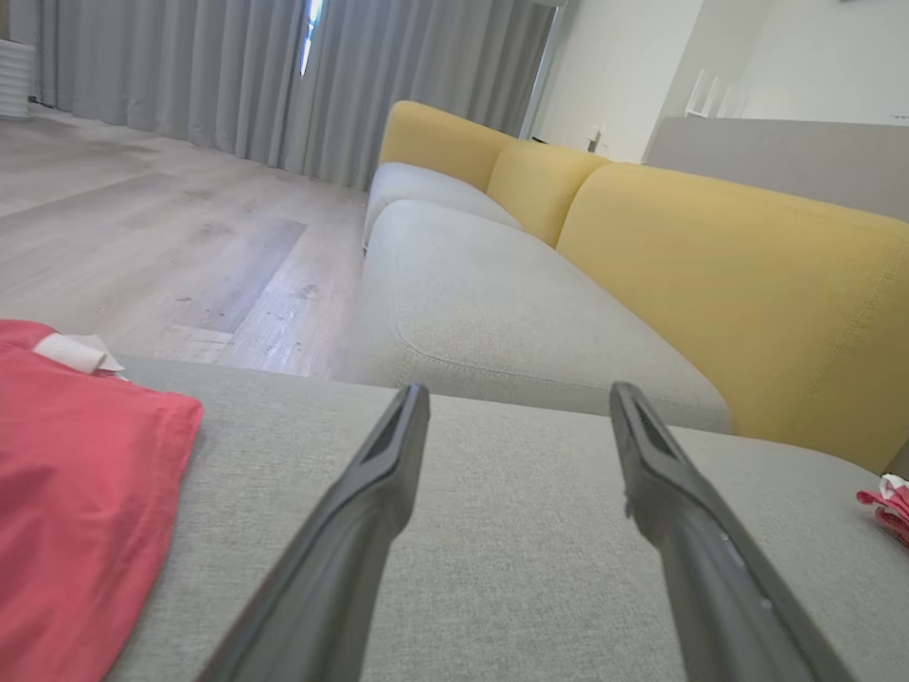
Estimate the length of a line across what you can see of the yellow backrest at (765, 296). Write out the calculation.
Actual span ~ 40.8 cm
Endpoints: (733, 417), (793, 197)
Span in pixels = sqrt((793 - 733)**2 + (417 - 197)**2) = 228 px
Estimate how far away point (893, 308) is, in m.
0.638
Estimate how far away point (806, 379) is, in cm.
69.5
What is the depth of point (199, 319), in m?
1.082
